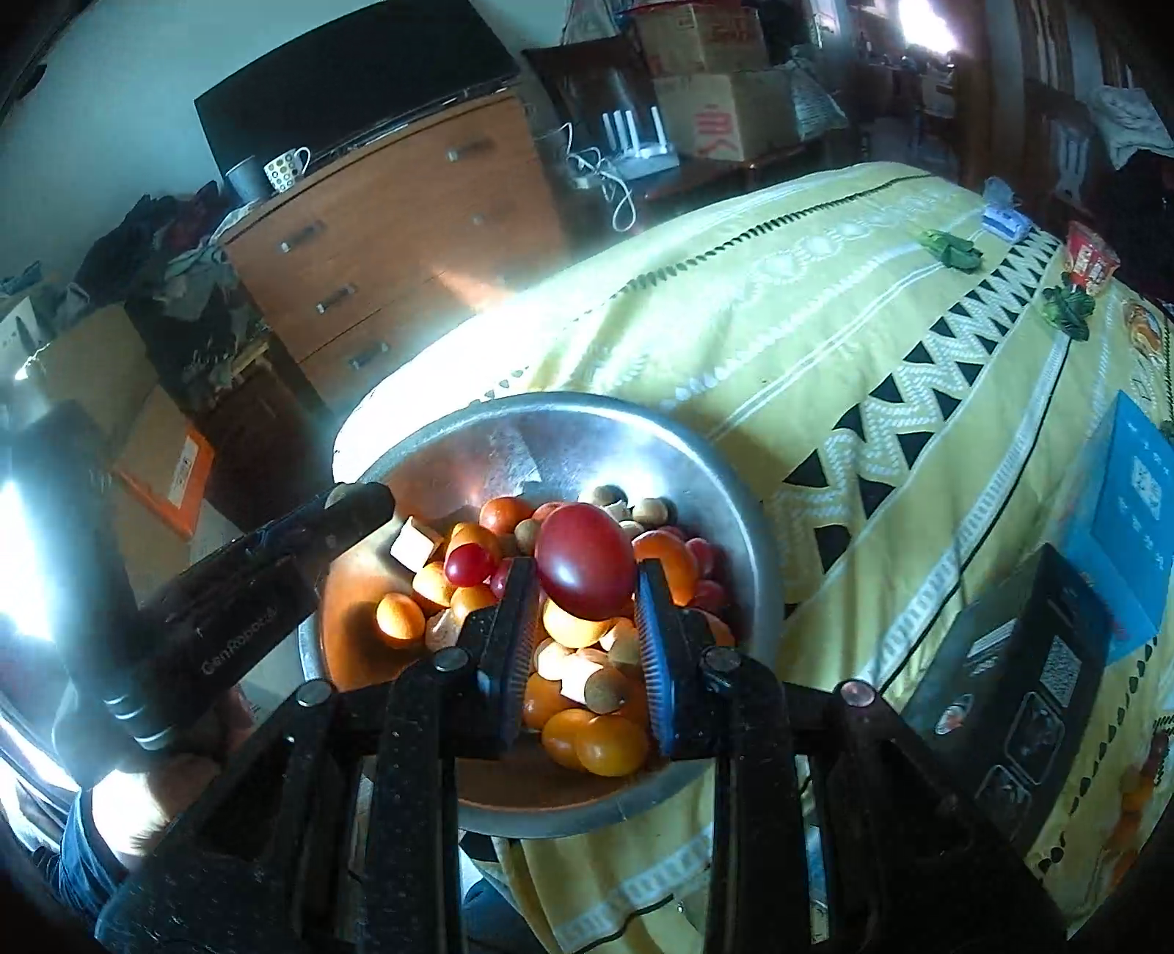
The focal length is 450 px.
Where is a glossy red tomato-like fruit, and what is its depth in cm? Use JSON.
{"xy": [585, 558], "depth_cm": 10.6}
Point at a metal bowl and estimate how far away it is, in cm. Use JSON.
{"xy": [552, 445], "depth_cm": 32.7}
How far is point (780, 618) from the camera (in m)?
0.20
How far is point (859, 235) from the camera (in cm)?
51.2
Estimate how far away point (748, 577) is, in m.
0.23
